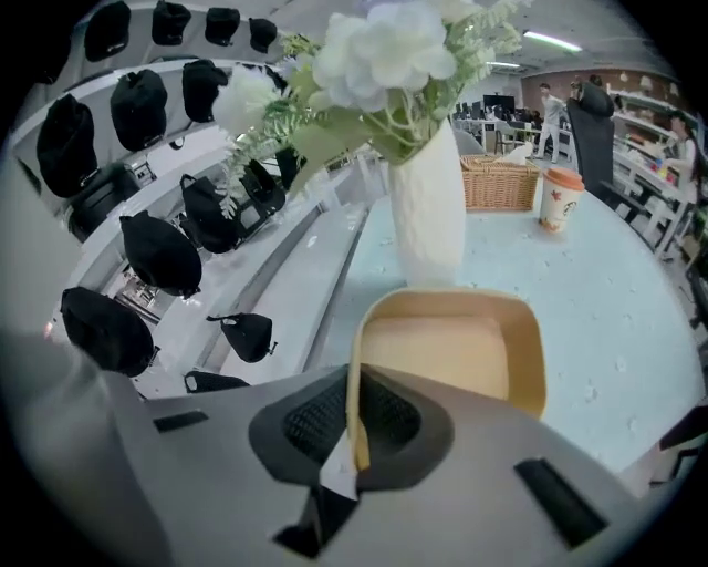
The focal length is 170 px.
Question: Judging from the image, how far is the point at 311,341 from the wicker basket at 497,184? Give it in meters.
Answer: 0.950 m

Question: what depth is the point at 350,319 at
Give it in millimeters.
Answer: 223 mm

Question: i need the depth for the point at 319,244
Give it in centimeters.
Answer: 145.4 cm

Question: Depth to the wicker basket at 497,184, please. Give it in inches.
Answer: 10.4 in

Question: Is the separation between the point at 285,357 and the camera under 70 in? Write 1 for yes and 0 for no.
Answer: 1

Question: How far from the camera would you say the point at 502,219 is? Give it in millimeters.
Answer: 289 mm

